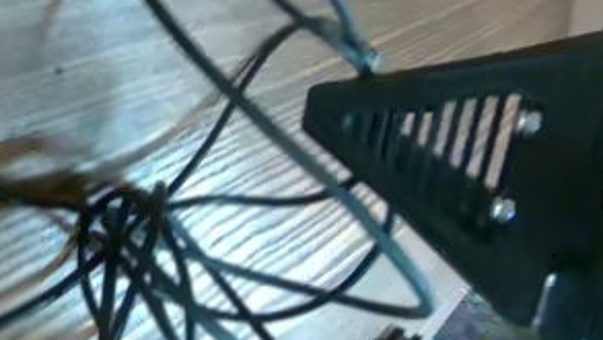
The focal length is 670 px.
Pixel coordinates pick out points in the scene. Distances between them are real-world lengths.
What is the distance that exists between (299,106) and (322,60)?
0.088 feet

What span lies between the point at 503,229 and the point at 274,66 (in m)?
0.156

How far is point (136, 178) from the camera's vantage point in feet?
0.789

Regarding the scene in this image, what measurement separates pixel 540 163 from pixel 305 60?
0.177 meters

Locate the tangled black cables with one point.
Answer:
(112, 223)

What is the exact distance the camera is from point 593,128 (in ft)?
0.504

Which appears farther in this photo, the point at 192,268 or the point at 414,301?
the point at 414,301

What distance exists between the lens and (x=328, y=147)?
19.5cm

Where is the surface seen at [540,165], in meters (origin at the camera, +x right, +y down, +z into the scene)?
(0.052, -0.001, 0.161)

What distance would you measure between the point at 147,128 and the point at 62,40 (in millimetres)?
52

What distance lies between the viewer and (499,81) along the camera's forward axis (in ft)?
0.537

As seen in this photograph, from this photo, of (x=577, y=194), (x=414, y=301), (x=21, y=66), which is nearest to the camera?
(x=577, y=194)

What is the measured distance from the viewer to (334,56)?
1.139 feet

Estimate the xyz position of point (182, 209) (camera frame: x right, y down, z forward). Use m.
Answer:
(-0.049, 0.016, 0.268)

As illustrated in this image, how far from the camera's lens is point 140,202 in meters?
0.243

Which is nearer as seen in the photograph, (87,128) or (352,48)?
(87,128)

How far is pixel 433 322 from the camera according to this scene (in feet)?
1.906

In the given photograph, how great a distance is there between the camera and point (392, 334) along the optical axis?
0.504 metres
